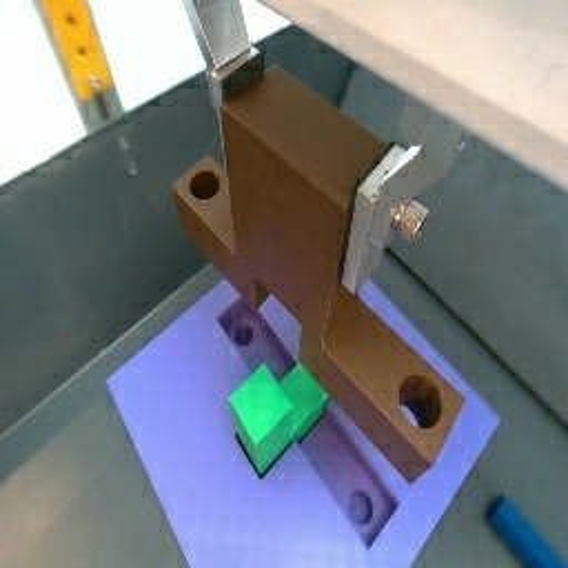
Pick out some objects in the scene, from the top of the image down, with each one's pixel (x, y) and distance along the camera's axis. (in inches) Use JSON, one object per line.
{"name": "green block", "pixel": [309, 400], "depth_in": 10.6}
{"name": "green block", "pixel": [262, 411], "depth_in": 8.8}
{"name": "purple square board", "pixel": [331, 500], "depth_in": 9.8}
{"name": "blue cylinder", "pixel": [531, 549], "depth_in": 10.4}

